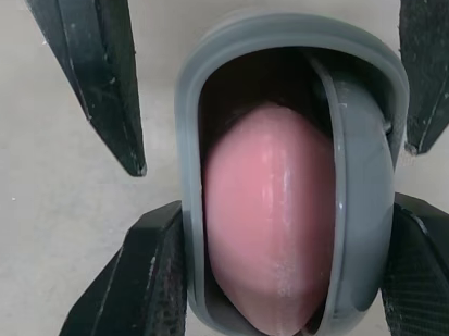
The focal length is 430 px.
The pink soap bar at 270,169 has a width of 2.2 cm.
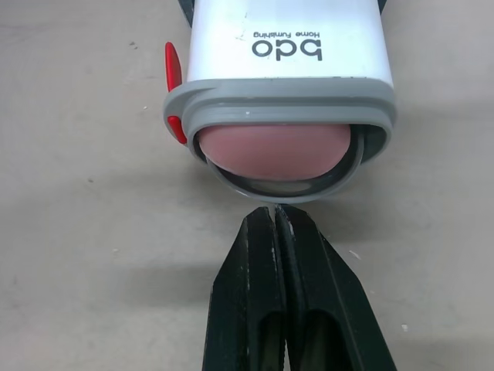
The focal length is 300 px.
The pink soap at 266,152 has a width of 1.5 cm.
